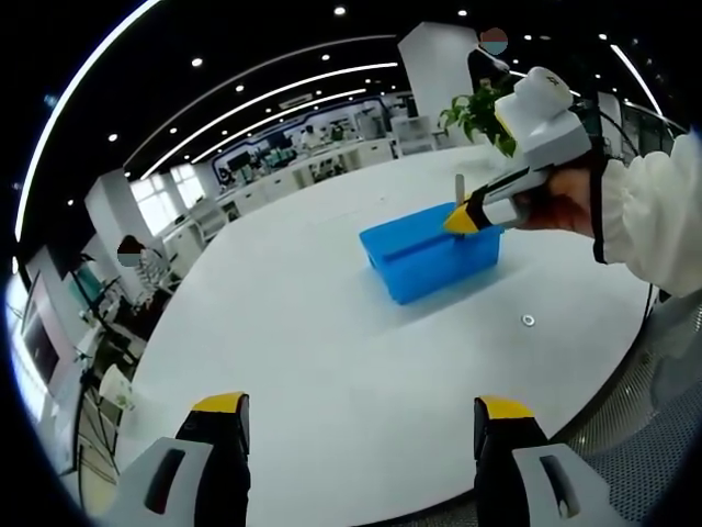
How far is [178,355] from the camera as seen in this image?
30.4 centimetres

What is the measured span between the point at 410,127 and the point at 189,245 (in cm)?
315.7

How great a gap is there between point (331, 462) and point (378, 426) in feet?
0.168

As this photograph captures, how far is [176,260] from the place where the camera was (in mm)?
2470

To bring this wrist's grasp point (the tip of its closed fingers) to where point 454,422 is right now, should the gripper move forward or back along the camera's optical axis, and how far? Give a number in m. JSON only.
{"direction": "forward", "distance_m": 0.035}

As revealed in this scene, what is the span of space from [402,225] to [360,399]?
242 millimetres

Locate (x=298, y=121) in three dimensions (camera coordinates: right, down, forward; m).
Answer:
(-1.554, -3.913, 4.342)

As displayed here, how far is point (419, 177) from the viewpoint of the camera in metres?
0.657

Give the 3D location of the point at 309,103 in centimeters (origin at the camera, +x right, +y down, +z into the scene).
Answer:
(-129.7, -434.1, 416.0)

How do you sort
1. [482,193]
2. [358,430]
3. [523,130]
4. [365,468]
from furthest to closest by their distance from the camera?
[482,193] → [358,430] → [365,468] → [523,130]

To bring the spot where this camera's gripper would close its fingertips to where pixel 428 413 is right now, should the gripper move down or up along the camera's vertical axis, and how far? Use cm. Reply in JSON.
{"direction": "down", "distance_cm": 4.5}

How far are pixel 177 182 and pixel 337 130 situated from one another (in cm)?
413.6

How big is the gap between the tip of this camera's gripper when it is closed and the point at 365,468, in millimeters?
86

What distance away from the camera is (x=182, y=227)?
2.234 m

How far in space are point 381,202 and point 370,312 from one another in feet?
1.213

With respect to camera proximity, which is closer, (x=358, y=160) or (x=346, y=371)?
(x=346, y=371)

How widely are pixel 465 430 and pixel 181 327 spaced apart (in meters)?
0.517

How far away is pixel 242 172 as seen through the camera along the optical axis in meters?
4.401

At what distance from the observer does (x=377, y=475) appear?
13.2 cm

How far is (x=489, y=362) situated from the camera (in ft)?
0.590

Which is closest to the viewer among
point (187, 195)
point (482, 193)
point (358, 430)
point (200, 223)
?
point (358, 430)

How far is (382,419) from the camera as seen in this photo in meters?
0.170

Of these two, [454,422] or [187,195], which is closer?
[454,422]

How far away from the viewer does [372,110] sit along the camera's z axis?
175.71 inches

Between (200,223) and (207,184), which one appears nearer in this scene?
(200,223)

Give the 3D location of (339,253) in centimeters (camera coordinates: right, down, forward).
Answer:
(-4.4, -5.8, 40.4)

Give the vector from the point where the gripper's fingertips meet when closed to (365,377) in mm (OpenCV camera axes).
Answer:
(-2, 28, 92)
